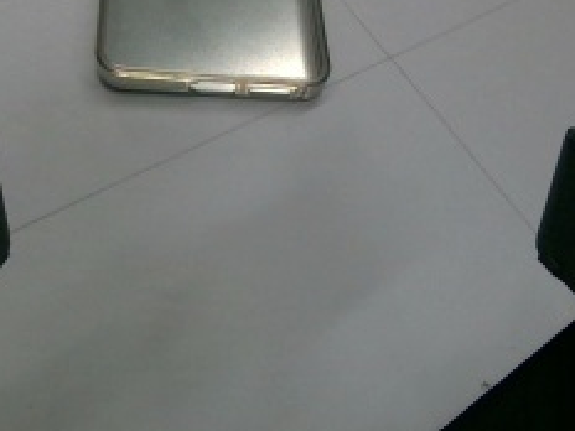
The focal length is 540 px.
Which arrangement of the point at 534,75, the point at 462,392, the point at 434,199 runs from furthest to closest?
the point at 534,75
the point at 434,199
the point at 462,392

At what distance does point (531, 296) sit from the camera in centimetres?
18.0

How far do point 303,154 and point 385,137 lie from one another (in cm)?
3.2

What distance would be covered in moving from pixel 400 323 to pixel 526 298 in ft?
0.147

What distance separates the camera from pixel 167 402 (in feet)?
0.460

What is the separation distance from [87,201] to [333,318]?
0.080m

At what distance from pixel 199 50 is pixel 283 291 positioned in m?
0.090

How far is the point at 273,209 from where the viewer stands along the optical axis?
0.170m

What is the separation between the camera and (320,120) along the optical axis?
0.188 metres

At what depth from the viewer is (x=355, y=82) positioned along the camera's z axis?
0.198m

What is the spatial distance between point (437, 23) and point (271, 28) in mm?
70

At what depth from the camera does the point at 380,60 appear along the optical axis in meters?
0.206

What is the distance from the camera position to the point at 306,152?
181mm

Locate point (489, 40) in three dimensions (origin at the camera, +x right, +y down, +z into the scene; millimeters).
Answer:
(81, -71, 223)

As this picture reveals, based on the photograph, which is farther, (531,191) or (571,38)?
(571,38)

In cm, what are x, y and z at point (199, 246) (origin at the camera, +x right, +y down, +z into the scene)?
(-2.6, 0.9, 15.9)

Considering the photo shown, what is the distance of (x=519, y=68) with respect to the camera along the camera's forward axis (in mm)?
221

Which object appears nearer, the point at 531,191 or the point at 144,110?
the point at 144,110

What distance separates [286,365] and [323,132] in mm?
79

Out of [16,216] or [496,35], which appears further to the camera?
[496,35]

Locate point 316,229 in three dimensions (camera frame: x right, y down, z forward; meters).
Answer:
(0.008, 0.004, 0.171)

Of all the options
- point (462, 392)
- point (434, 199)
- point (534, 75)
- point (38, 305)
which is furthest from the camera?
point (534, 75)

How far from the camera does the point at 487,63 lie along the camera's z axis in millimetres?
218
